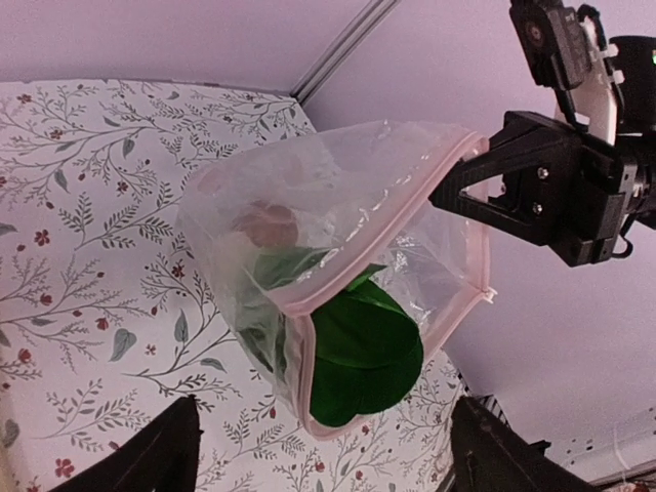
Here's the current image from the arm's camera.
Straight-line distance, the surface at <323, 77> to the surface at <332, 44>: 0.074 m.
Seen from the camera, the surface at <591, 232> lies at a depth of 0.149 m.
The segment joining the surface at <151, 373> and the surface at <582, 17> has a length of 0.390 m.
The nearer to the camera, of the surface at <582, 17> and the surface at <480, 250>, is the surface at <582, 17>.
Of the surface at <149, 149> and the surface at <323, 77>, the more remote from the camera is the surface at <323, 77>.
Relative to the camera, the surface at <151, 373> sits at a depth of 0.264 m.
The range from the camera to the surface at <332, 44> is 0.608 m.
